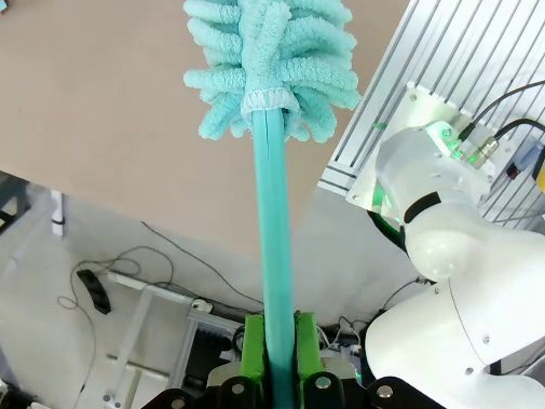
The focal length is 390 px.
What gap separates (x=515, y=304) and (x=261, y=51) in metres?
0.335

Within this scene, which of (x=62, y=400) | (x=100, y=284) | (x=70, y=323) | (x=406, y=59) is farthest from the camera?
(x=62, y=400)

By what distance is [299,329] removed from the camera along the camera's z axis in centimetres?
13.1

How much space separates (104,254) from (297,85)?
202.3 cm

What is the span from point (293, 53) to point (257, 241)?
50.3 centimetres

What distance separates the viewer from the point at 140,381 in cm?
257.9

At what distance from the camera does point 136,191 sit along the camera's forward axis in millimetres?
569

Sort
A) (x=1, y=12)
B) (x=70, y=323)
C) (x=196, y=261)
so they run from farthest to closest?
1. (x=70, y=323)
2. (x=196, y=261)
3. (x=1, y=12)

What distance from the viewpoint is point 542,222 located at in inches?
28.21

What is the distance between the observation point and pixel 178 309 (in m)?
2.068

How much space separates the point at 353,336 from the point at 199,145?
72.21 inches

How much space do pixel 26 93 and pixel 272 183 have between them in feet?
1.737

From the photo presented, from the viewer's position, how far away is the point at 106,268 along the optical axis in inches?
77.80

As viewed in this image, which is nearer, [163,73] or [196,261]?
[163,73]

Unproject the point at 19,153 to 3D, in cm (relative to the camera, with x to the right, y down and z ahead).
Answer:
(-40.6, -8.7, 53.8)

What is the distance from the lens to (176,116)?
1.618ft

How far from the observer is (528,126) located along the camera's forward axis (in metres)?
0.582

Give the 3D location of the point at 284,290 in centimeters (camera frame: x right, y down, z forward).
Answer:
(0.4, 2.7, 12.1)

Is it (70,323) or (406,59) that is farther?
(70,323)

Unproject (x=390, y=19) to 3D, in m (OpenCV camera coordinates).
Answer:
(0.135, -0.211, 0.401)

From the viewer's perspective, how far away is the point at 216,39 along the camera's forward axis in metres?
0.119

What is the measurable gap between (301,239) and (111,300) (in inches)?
48.50

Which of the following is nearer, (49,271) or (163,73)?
(163,73)
